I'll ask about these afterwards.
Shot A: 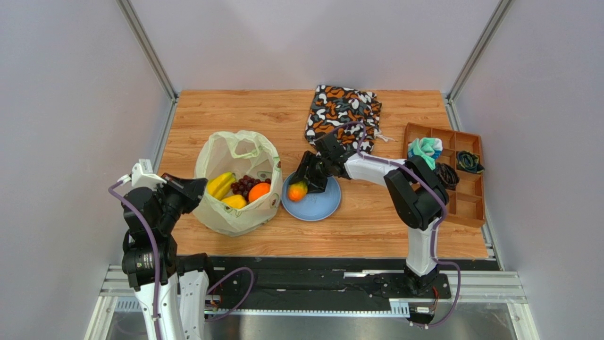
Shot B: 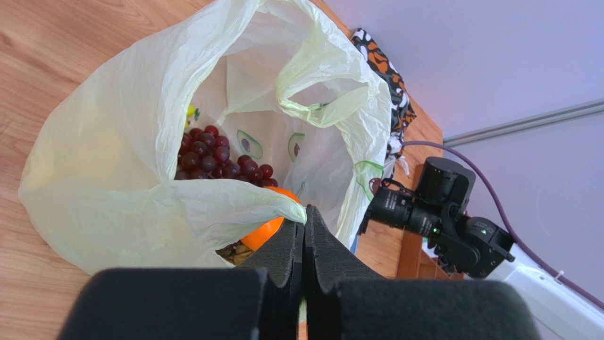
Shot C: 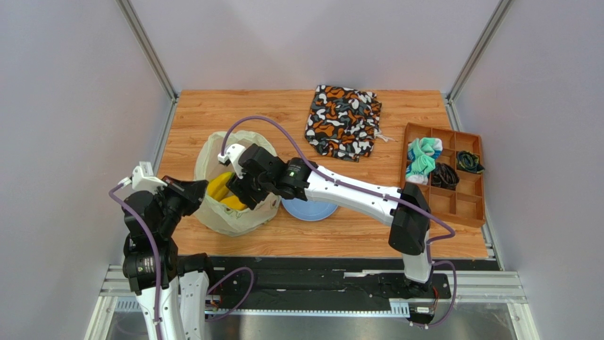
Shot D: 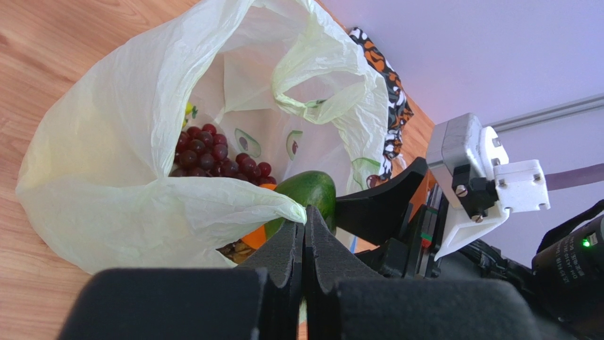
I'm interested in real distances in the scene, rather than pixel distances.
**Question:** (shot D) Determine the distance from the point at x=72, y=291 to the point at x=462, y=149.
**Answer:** Around 36.0 centimeters, point to point.

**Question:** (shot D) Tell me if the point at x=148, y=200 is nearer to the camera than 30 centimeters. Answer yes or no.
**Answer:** Yes

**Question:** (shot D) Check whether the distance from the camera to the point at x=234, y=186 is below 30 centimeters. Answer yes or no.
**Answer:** Yes

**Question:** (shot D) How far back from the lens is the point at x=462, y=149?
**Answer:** 14.4 centimeters or so.

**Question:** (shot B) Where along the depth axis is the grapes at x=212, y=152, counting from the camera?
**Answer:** 38.1 centimeters.

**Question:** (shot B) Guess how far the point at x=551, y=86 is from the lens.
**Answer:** The depth is 79.8 centimeters.

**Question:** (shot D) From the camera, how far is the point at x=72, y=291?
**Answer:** Close to 29.4 centimeters.

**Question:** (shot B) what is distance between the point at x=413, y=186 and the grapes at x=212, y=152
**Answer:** It comes to 61.4 centimeters.

